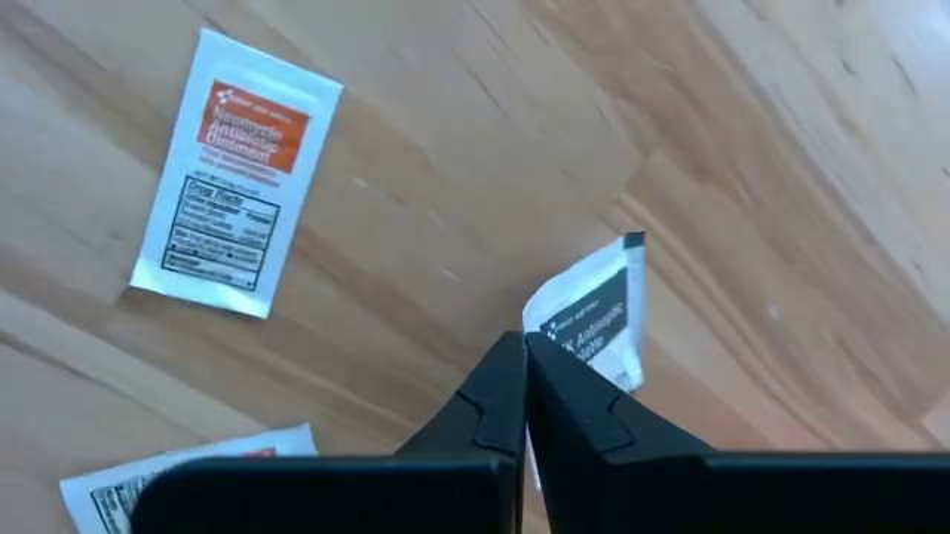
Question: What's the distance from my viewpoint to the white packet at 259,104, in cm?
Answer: I'd estimate 11.9 cm.

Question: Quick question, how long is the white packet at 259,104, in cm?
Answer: 6.7 cm, roughly.

